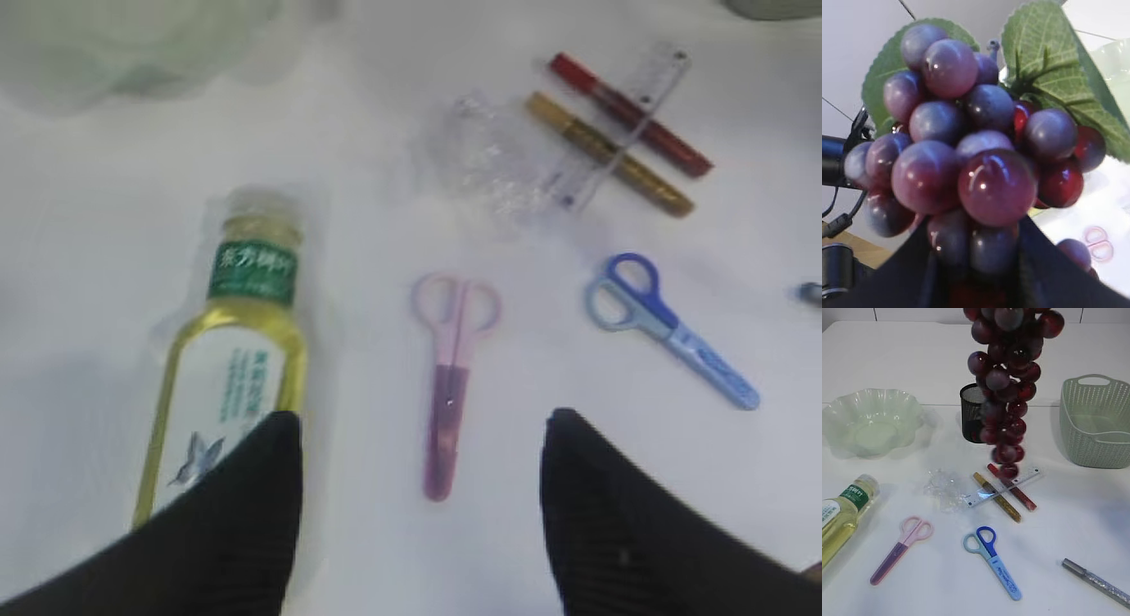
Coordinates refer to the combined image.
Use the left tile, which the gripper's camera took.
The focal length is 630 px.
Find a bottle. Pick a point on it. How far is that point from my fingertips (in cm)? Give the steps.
Where the fingertips would meet: at (423, 453), depth ~ 12.0 cm
Bottle: at (238, 358), depth ~ 26.9 cm
Ahead = object depth - fingertip depth = 26.9 - 12.0 = 14.9 cm
Right of the fingertips ~ -7.6 cm
Down from the fingertips ~ -0.1 cm
Distance = sqrt(ahead**2 + right**2 + down**2) = sqrt(14.9**2 + (-7.6)**2 + (-0.1)**2) = 16.7 cm
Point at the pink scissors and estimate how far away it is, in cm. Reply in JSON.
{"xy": [450, 371], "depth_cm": 34.7}
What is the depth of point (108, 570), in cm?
6.9
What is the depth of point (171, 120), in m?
0.36
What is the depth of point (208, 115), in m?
0.37
